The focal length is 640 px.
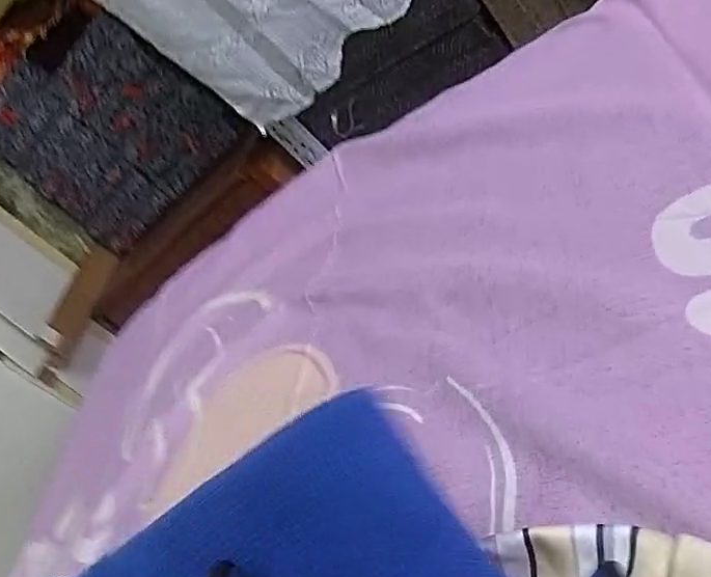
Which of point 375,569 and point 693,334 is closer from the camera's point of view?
point 375,569

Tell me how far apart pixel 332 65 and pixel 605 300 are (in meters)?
0.817

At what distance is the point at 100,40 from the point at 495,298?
1.174 meters

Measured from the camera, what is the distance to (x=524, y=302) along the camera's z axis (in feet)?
0.778

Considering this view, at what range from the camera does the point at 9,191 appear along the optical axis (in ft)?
4.543

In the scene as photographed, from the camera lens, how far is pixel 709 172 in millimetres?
212

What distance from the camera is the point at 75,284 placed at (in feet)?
4.675

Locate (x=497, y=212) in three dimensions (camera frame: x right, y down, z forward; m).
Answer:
(0.065, -0.037, 0.294)

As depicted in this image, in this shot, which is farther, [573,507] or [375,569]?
[573,507]

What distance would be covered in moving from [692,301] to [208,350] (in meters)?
0.337

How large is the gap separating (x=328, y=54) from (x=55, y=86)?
26.65 inches

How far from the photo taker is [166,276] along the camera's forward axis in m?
1.328

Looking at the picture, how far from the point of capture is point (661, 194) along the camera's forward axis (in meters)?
0.223

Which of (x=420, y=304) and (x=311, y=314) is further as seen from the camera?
(x=311, y=314)

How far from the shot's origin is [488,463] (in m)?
0.196

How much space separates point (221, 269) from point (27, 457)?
98.3 centimetres

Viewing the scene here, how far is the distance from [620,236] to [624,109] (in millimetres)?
90

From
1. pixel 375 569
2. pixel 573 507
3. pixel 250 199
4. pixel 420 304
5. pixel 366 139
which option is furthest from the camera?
pixel 250 199

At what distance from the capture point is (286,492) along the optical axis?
129 mm

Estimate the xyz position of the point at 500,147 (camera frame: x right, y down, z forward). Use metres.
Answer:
(0.076, -0.078, 0.334)

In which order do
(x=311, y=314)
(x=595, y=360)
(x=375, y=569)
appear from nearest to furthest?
1. (x=375, y=569)
2. (x=595, y=360)
3. (x=311, y=314)

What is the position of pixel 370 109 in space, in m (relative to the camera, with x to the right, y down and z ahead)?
(0.021, -0.322, 1.117)

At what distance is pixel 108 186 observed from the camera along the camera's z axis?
1.388 metres
